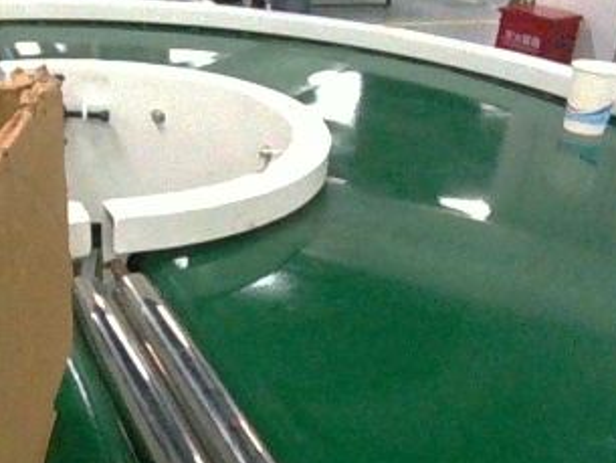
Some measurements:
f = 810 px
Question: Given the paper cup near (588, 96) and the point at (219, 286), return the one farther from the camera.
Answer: paper cup near (588, 96)

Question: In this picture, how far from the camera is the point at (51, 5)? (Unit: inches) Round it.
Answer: 63

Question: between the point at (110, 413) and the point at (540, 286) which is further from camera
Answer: point at (540, 286)

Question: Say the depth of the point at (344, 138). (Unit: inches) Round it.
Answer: 41

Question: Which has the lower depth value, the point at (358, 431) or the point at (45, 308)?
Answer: point at (45, 308)

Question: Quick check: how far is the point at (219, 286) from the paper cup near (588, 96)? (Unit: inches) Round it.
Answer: 28

